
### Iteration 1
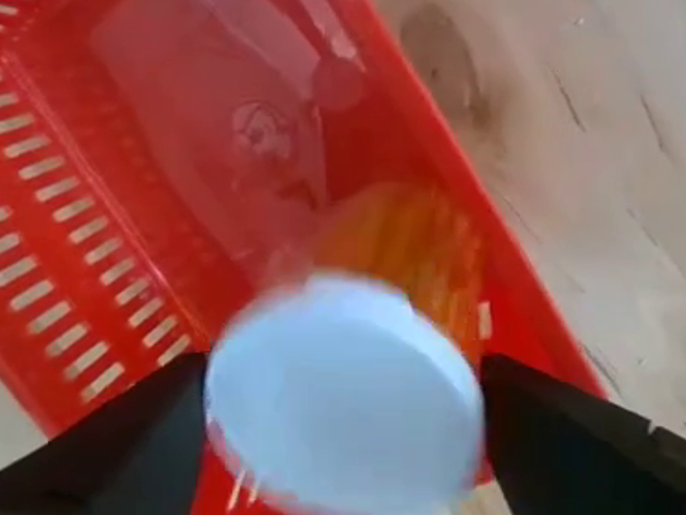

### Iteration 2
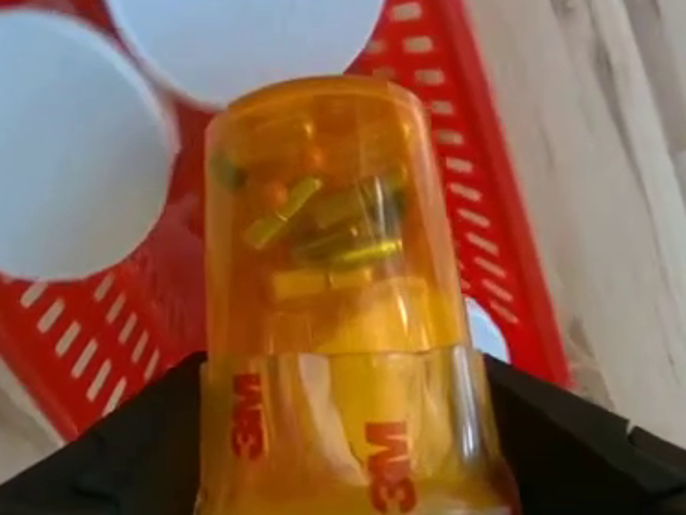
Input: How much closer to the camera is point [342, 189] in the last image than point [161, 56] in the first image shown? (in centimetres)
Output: 7.3
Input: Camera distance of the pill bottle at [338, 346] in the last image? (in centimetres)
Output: 7.6
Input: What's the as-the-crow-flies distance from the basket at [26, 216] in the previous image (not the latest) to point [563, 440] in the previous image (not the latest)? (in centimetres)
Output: 13.4
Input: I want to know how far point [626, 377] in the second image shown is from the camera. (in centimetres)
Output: 22.7
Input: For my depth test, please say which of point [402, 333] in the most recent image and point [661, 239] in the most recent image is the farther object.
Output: point [661, 239] in the most recent image
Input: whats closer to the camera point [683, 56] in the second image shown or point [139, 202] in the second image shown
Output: point [139, 202] in the second image shown
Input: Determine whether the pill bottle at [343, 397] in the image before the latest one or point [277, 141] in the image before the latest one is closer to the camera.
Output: pill bottle at [343, 397] in the image before the latest one
